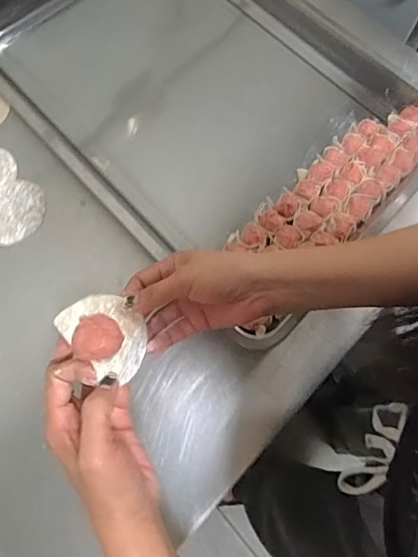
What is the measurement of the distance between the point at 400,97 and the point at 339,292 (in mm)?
333

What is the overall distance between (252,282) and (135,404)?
0.716 feet

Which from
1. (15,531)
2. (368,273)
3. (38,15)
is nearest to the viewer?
(368,273)

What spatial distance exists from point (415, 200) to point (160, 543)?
0.435 m

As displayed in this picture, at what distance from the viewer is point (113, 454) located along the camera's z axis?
0.337 meters

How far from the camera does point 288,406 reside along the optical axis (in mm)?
532

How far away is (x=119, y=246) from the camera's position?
0.563 meters

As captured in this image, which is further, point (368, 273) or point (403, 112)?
point (403, 112)

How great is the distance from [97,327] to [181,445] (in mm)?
212

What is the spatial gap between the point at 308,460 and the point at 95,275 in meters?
0.903

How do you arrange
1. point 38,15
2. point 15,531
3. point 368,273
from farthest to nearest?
point 38,15, point 15,531, point 368,273

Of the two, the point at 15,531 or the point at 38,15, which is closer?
the point at 15,531

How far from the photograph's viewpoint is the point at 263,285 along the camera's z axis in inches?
14.76

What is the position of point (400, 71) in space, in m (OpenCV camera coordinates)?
(0.249, -0.269, 0.542)

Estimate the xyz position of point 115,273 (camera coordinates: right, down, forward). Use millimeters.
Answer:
(-107, -14, 559)

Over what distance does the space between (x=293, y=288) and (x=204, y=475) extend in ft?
0.784

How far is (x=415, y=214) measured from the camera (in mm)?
551

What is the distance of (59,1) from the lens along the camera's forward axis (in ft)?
2.087

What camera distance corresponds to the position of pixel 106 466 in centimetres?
33.3

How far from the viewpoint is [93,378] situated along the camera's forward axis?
36.2cm

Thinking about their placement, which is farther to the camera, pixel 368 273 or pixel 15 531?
pixel 15 531

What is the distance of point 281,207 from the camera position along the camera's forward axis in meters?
0.528

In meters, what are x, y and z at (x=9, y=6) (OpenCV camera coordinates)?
(-0.286, -0.391, 0.606)
